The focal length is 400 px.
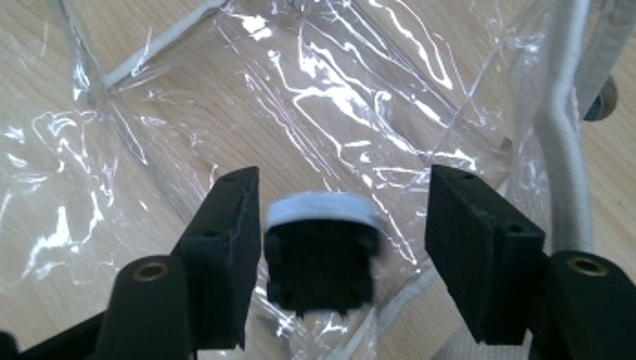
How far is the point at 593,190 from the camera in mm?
282

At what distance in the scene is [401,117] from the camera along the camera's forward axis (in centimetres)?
28.0

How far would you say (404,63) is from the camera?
0.945 feet

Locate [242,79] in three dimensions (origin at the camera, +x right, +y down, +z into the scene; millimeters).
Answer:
(-53, -71, 277)

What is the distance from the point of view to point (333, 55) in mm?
285

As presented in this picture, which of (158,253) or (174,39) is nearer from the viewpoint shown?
(158,253)

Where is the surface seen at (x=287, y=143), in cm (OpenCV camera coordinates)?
(-2.1, -2.5, 27.1)

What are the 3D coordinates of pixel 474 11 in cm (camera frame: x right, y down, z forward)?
(11.9, -12.8, 30.0)

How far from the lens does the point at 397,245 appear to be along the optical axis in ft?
0.869

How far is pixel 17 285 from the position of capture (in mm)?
243

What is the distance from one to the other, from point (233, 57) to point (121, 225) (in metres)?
0.136

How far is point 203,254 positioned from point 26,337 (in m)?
0.246

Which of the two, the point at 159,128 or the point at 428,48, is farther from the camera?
the point at 428,48

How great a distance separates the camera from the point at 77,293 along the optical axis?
24.6 centimetres

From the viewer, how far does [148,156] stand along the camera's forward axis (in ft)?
0.863

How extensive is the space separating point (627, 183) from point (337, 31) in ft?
0.773

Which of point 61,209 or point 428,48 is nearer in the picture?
point 61,209

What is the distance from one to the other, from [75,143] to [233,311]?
24.3cm

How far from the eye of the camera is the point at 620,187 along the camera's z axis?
28.5 centimetres

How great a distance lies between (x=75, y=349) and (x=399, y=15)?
29.4cm

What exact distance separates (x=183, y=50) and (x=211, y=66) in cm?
2.3
